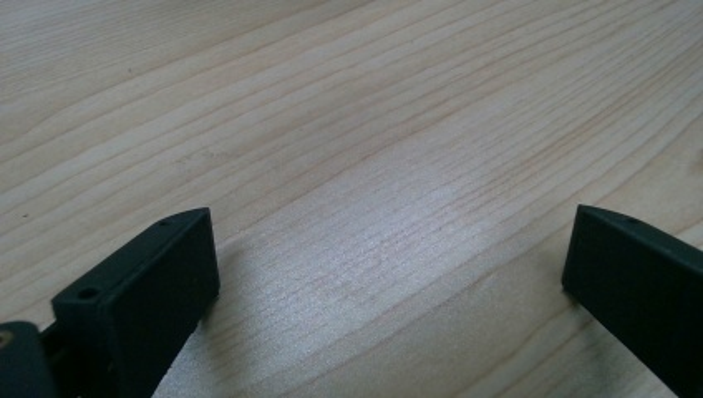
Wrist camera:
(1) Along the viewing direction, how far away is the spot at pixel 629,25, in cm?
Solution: 16.7 cm
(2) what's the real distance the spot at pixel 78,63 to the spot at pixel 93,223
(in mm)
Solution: 84 mm
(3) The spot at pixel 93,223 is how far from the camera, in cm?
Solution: 12.3 cm
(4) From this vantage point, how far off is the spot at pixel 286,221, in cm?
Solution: 12.2 cm
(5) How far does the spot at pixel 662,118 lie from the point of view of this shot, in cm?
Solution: 14.2 cm
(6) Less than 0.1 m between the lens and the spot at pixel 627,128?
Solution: no
